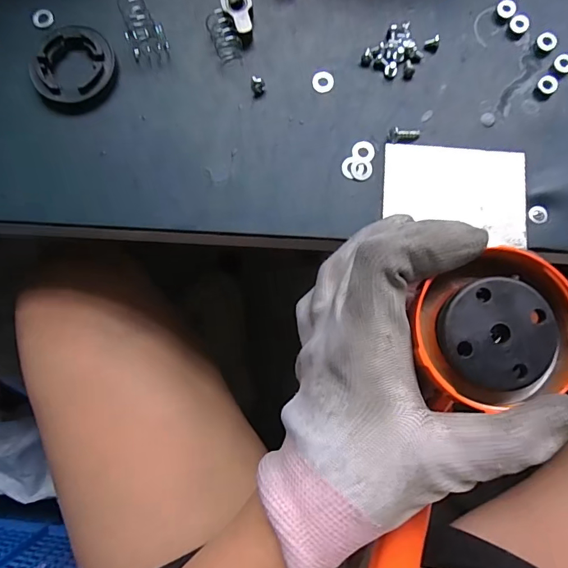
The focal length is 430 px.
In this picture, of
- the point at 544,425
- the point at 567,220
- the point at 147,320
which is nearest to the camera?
the point at 544,425

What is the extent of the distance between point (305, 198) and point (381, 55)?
93mm

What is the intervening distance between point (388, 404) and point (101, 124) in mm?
214

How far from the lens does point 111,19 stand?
24.8 centimetres

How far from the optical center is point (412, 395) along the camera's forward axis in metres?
0.17

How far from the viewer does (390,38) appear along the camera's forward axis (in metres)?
0.24

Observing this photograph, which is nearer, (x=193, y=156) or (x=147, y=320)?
(x=193, y=156)

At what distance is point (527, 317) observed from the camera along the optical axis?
16.7cm

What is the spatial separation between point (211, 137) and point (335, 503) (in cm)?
19.4

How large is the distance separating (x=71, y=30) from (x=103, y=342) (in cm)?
19.0

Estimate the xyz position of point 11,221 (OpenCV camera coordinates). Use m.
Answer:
(-0.151, -0.034, 0.239)

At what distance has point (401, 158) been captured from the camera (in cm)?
23.3

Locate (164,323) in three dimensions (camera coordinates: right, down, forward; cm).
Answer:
(-9.2, 3.0, 33.2)

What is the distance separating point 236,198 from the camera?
0.775ft

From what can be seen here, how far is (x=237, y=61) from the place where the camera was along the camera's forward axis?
25.1 centimetres

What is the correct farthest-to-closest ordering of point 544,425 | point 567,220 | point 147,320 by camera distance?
point 147,320
point 567,220
point 544,425

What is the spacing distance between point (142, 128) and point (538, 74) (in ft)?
0.74

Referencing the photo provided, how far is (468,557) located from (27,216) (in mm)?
393

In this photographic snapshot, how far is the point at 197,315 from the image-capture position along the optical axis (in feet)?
2.32

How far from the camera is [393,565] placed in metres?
0.18

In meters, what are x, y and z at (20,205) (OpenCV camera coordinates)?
(-0.147, -0.044, 0.241)

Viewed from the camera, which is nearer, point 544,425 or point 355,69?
point 544,425

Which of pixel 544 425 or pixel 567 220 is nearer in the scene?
pixel 544 425
